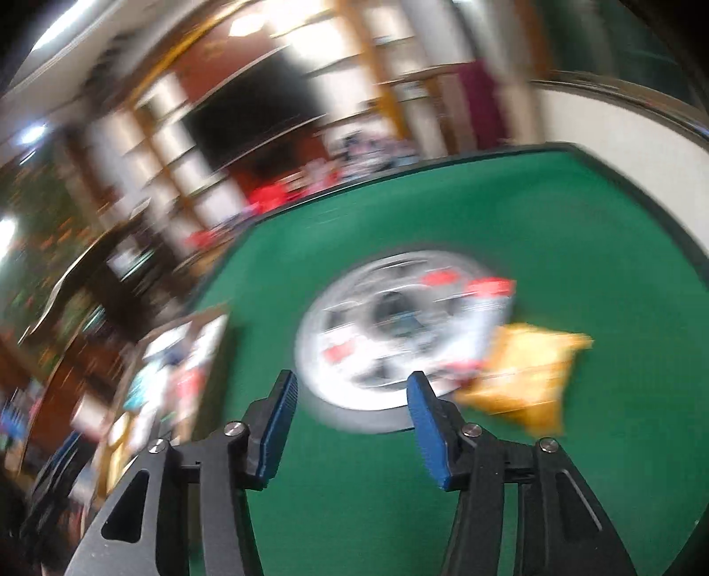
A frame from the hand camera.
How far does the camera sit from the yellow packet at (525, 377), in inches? 6 inches.
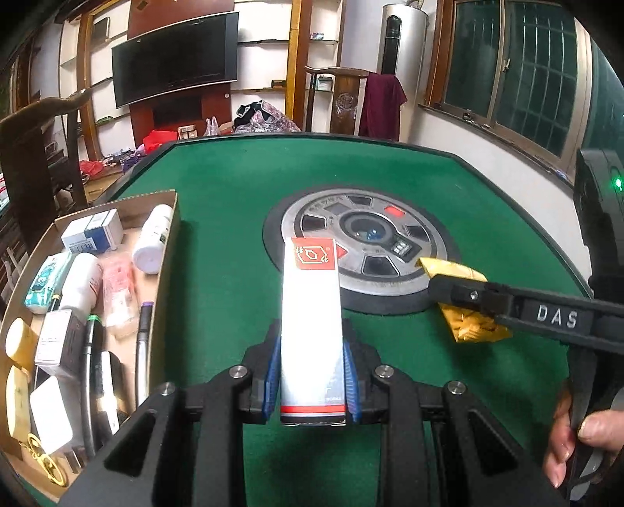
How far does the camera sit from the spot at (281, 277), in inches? 8 inches.
